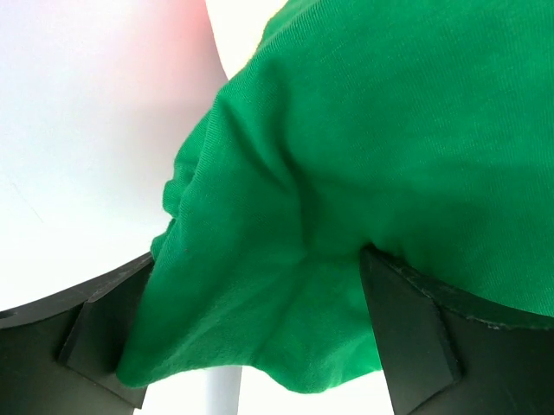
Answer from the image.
Operator: How far is the green cloth at (387, 124) laterally from where the fingertips are? Roughly is fine.
Robot: Right: 4 centimeters.
